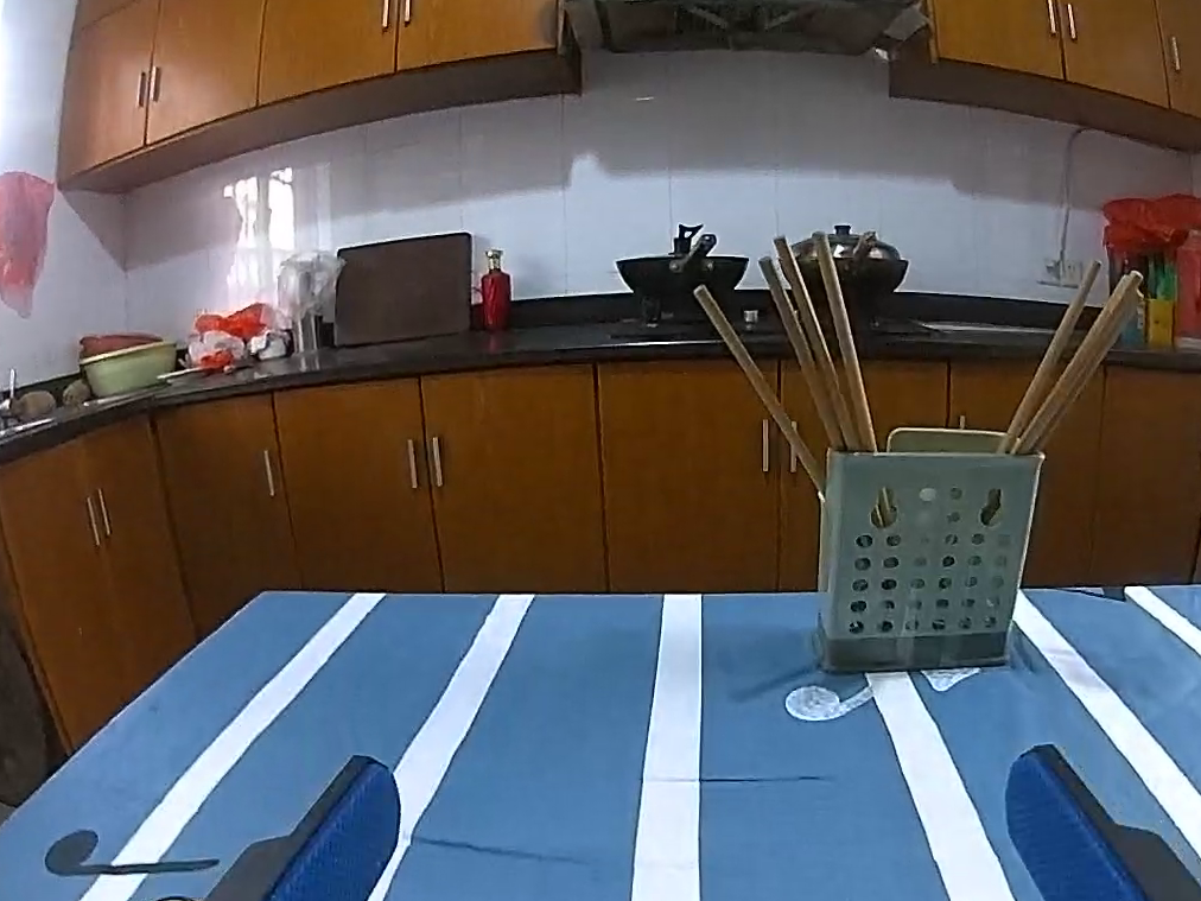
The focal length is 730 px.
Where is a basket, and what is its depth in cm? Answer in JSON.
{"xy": [920, 530], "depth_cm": 42.9}
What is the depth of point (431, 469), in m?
1.532
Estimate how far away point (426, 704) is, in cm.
42.4
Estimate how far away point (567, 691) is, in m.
0.442
